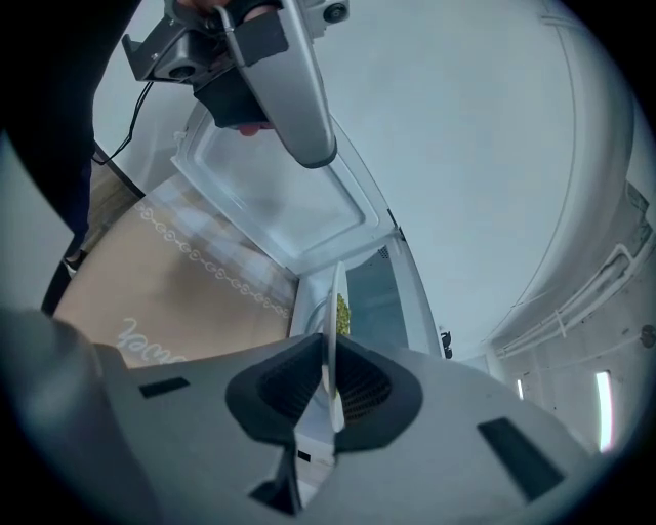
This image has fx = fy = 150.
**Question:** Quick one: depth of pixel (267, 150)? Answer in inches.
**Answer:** 7.1 inches, roughly.

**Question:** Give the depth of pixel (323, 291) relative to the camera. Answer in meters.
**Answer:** Somewhere near 0.363 meters.

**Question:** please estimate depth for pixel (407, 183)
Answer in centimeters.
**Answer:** 48.3 centimeters or so.

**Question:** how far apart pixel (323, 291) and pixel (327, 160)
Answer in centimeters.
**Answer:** Somewhere around 31.8 centimeters.

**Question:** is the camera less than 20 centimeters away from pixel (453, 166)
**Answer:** no

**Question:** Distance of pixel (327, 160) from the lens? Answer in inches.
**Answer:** The camera is 2.8 inches from pixel (327, 160).

